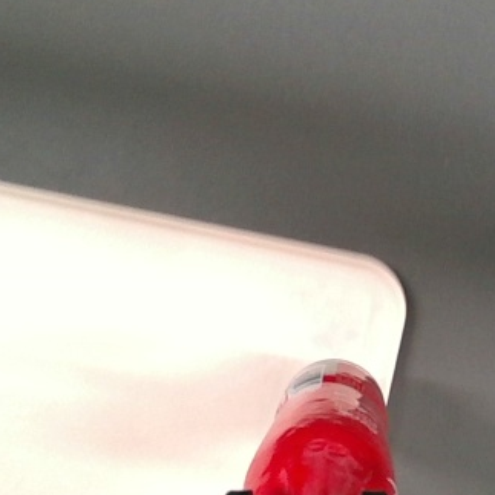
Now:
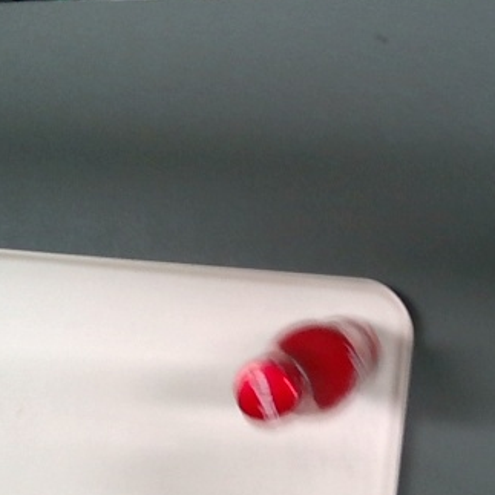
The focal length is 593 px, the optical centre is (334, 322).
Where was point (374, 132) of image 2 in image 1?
[390, 95]
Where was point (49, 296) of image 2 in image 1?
[1, 232]
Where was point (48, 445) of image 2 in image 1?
out of view
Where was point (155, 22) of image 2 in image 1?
out of view
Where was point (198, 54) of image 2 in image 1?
out of view
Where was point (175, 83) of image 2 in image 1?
[172, 8]
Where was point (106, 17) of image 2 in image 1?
out of view
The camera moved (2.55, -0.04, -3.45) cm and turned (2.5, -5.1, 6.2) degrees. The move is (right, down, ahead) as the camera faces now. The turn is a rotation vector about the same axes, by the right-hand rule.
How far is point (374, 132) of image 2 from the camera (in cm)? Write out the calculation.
Same point in image 1: (390, 95)
Lens distortion: small
With the camera's turn undone = (390, 95) rotated by (-2.5, 5.1, -6.2) degrees = (419, 114)
Shift in x = 419 − 374 = 45 px
Pixels from centre = 419 − 334 = 85 px
Depth = (focal length × move right − pixels from centre × move ahead) ÷ shift = (593 × 2.55 − 85 × (-3.45)) ÷ 45 = (1512.15 − (-293.25)) ÷ 45 = 1805.4 ÷ 45 = 40.1 cm
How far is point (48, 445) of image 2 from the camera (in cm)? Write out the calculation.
Same point in image 1: out of view, so can't triangulate
Depth ≈ 45.6 cm
